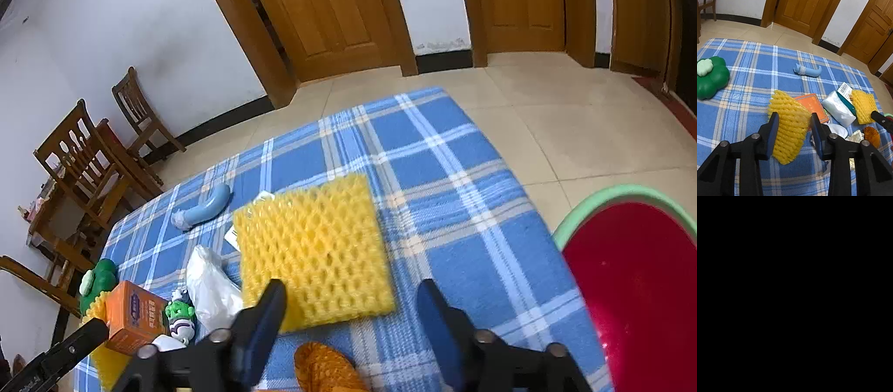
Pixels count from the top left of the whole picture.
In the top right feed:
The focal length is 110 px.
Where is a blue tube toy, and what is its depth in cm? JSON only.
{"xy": [807, 71], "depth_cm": 23.9}
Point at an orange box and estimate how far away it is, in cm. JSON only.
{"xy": [813, 108], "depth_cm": 13.7}
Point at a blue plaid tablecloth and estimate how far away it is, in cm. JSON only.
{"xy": [717, 129], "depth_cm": 12.1}
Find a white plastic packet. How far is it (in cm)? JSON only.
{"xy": [838, 111], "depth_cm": 18.6}
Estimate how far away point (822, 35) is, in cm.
151.0
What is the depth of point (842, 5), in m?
1.081
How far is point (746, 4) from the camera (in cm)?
122.0
